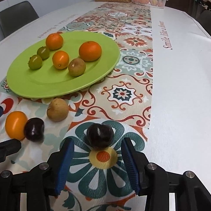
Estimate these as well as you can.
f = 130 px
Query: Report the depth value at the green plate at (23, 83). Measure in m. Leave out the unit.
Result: 0.194
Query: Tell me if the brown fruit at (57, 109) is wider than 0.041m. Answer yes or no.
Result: No.
